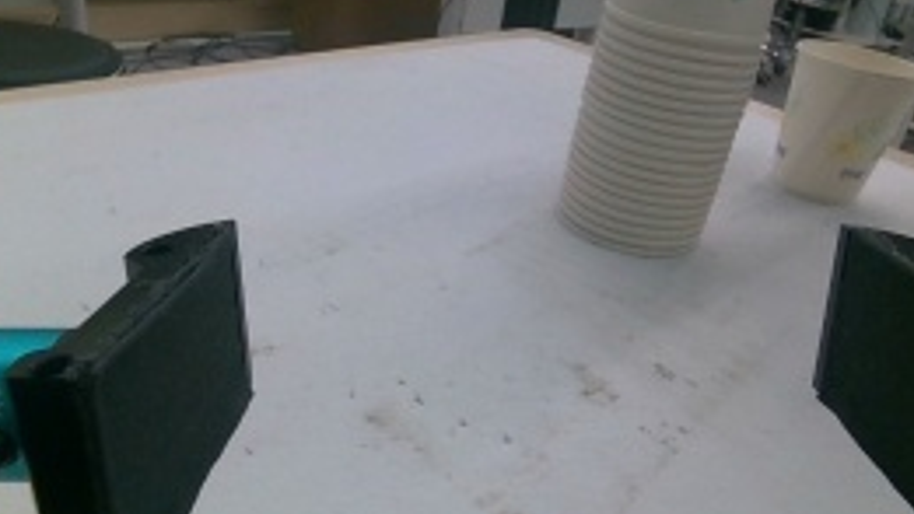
- the single upright paper cup actual length: 4 in
- the single upright paper cup camera distance: 17 in
